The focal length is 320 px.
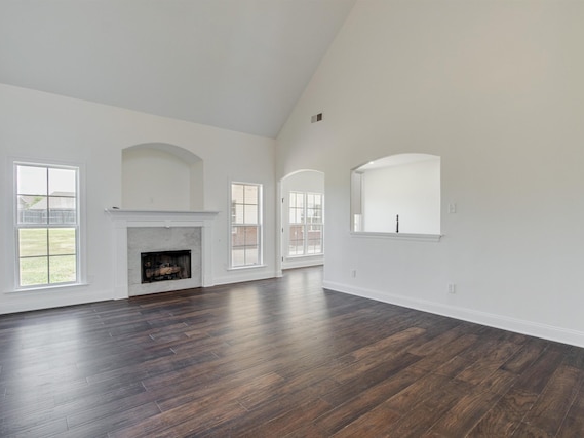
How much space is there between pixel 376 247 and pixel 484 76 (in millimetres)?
2728

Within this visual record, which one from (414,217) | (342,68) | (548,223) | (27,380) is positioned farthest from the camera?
(414,217)

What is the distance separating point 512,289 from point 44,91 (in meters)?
6.67

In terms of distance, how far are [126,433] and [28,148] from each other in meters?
4.31

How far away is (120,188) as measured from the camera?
17.1 ft

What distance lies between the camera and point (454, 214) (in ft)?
14.2

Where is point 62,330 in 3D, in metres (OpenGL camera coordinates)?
(-2.66, -1.29, -3.68)

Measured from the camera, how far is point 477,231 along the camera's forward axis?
412 cm

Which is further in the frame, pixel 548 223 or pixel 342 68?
pixel 342 68

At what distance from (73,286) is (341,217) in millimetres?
4400

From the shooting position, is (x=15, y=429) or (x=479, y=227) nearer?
(x=15, y=429)

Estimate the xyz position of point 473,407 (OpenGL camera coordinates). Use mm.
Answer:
(1243, -1294, -2258)

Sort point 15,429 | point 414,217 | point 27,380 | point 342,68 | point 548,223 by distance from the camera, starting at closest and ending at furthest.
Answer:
point 15,429 → point 27,380 → point 548,223 → point 342,68 → point 414,217

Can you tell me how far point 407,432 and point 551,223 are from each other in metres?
2.92

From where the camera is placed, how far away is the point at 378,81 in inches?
202

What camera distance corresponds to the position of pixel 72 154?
15.7 ft

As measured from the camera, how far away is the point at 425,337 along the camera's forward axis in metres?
3.60

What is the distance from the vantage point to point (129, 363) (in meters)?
2.89

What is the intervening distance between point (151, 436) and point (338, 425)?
1.13 m

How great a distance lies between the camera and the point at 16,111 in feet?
14.3

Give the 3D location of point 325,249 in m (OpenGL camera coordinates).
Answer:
(0.63, -0.58, -6.12)

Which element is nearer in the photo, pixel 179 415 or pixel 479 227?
pixel 179 415

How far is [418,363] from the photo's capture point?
2.95 meters
